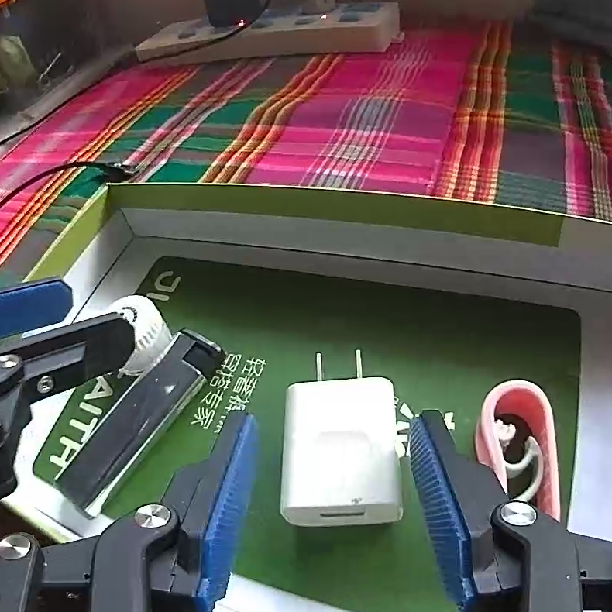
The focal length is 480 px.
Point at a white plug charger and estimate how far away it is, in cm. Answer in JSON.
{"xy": [341, 452], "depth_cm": 12.5}
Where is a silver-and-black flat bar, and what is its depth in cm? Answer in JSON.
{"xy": [139, 428], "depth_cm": 15.2}
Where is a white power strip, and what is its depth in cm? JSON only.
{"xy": [271, 29], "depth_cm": 36.1}
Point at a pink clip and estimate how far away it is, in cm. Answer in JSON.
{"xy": [519, 444], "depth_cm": 12.6}
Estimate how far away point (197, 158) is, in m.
0.27
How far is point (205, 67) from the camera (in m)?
0.39
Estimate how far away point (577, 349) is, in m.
0.15
